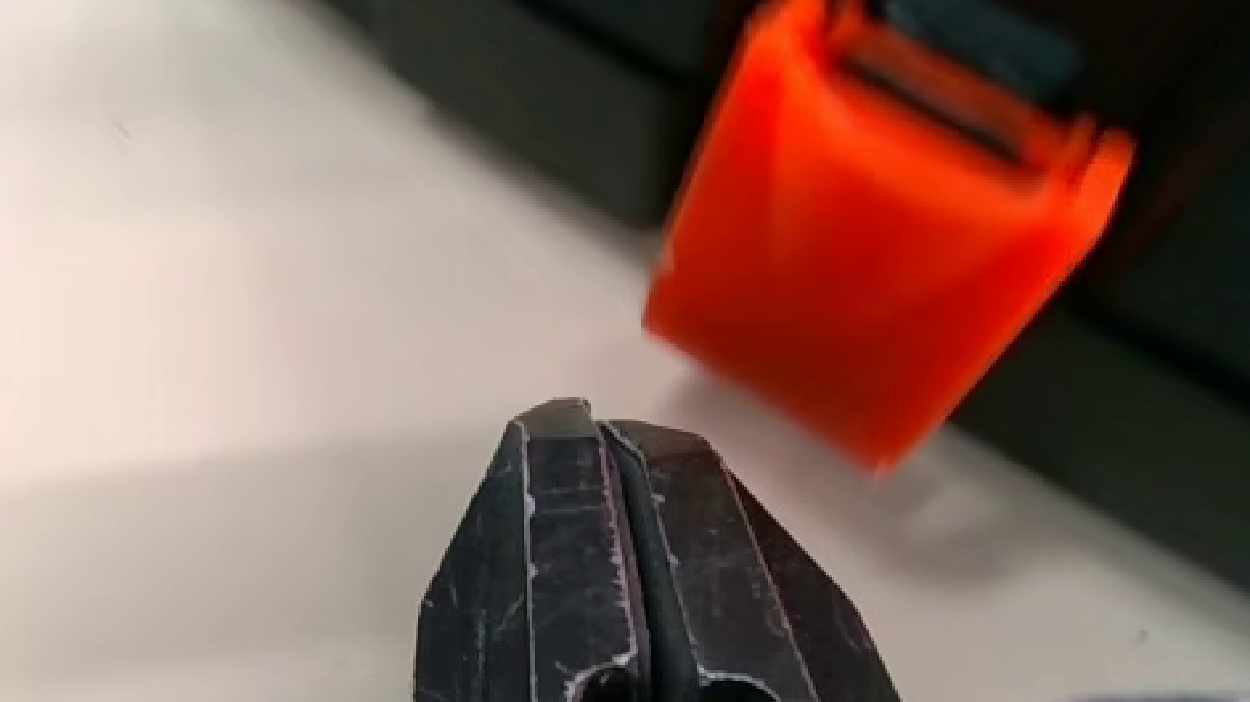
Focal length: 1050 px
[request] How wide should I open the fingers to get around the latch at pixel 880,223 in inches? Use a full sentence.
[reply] To grasp the latch at pixel 880,223, the gripper must open about 1.1 inches.
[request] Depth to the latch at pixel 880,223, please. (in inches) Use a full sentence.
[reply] From the viewpoint of this photo, the latch at pixel 880,223 is 3.1 inches away.
